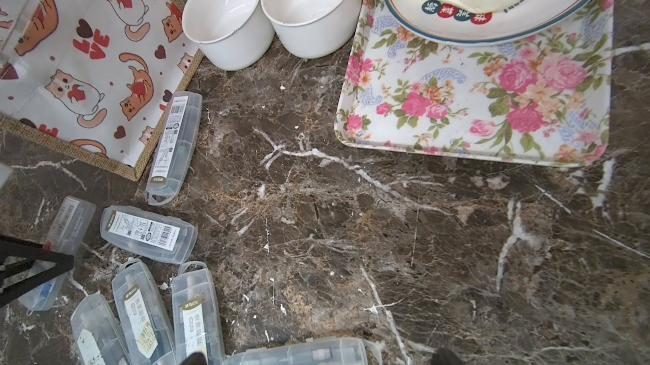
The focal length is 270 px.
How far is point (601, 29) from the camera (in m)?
0.221
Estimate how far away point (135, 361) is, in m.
0.272
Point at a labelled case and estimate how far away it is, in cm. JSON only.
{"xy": [142, 315], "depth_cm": 28.1}
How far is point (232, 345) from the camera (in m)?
0.263
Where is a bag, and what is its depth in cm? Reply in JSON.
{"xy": [102, 55], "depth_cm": 28.6}
